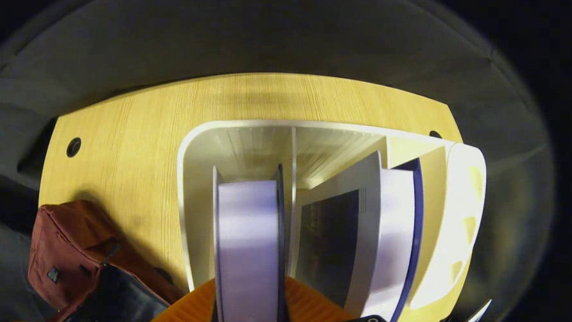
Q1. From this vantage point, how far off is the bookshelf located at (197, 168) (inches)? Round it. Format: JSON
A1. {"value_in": 6}

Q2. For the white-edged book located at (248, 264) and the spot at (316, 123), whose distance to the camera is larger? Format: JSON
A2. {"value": "spot at (316, 123)"}

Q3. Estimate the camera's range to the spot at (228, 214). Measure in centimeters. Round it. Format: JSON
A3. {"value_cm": 10}

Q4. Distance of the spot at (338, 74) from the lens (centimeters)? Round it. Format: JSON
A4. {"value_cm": 36}

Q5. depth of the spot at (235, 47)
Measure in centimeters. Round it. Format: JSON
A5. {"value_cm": 24}

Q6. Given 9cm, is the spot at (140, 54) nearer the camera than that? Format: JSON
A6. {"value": false}

